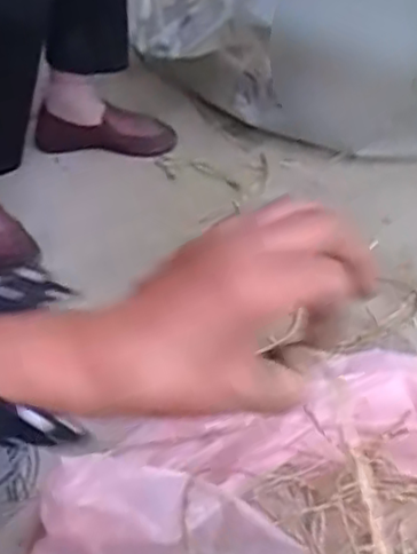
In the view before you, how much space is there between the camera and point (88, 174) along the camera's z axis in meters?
1.428

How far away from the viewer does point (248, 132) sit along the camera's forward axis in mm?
1395

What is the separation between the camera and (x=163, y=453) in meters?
0.924

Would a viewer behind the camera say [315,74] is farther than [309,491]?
Yes

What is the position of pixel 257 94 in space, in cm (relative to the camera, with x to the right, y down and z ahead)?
(8.5, -32.0, 136.5)

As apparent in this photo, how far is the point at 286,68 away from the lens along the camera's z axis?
4.501 feet

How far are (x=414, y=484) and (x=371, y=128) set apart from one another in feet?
2.242

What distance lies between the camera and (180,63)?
4.324 feet

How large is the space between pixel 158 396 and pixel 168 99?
44.12 inches

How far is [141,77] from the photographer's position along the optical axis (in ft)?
4.378

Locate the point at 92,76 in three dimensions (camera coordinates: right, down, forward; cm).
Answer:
(-19.4, -33.4, 128.9)

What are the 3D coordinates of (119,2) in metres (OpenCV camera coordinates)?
(-0.137, -0.420, 1.195)

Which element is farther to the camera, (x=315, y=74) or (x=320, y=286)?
(x=315, y=74)

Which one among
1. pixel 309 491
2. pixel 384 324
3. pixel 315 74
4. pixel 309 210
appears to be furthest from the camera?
pixel 315 74

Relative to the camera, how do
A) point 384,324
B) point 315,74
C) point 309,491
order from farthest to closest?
point 315,74 → point 384,324 → point 309,491

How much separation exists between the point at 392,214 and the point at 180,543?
689 millimetres

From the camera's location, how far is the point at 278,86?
1364 mm

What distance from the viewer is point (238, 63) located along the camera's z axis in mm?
1335

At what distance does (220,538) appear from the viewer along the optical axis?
0.858m

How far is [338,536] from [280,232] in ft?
2.018

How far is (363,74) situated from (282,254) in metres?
1.107

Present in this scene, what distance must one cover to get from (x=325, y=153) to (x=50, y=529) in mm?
853
